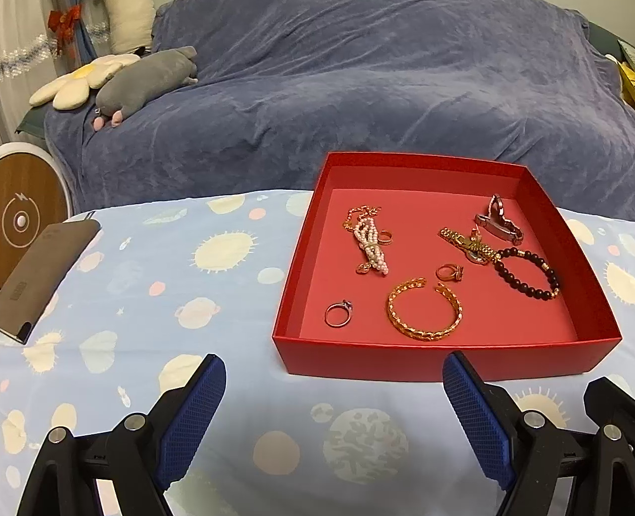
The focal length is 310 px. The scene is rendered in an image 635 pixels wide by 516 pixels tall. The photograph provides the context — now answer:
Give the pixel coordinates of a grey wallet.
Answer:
[43, 280]

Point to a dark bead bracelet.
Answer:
(527,274)

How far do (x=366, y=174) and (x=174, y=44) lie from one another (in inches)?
52.92

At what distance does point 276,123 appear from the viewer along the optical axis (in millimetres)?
714

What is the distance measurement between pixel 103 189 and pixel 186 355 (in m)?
0.945

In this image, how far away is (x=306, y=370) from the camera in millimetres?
194

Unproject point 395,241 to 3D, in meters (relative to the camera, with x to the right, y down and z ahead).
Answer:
(0.075, -0.016, 0.289)

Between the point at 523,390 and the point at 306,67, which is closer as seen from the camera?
the point at 523,390

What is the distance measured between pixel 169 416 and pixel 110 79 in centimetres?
121.1

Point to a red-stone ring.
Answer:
[449, 273]

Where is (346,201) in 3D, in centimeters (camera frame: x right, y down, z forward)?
(3.3, -6.4, 34.5)

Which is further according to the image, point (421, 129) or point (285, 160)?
point (285, 160)

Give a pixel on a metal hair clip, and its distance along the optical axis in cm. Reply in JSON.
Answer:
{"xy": [499, 220], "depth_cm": 29.3}

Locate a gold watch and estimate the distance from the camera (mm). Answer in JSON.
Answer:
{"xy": [468, 244], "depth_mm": 268}

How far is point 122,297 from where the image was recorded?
0.268 metres

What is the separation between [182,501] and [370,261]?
0.239m

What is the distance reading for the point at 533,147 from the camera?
62.6 centimetres

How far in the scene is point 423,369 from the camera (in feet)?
0.566

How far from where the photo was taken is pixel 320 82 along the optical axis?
0.774m

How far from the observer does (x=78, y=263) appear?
0.318m

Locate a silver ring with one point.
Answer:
(337, 314)

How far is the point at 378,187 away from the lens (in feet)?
1.162

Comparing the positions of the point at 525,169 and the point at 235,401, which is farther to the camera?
the point at 525,169
